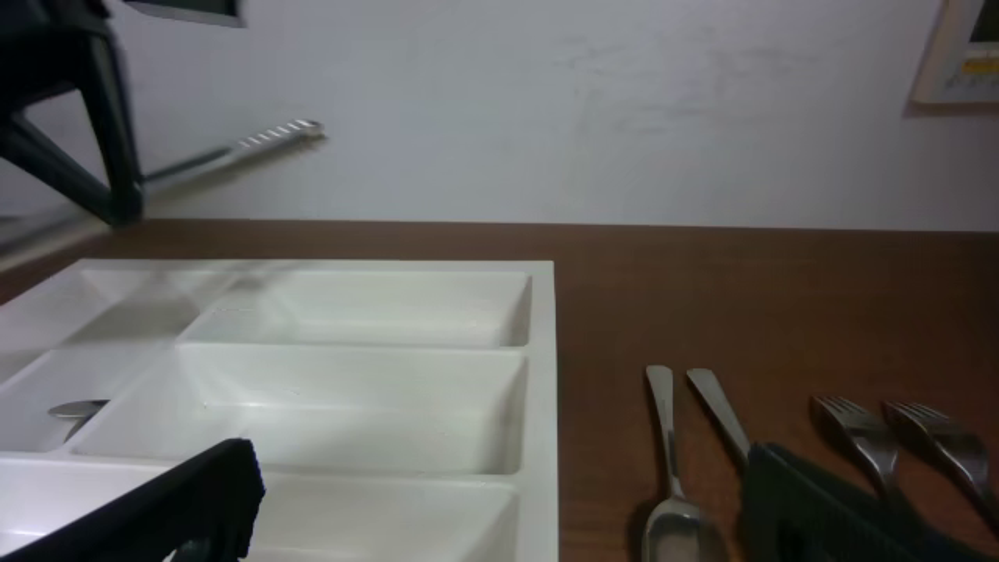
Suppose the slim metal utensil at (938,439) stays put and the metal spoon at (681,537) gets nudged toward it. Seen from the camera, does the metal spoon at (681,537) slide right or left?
Right

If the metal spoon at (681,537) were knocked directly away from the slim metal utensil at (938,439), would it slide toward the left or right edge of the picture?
Left

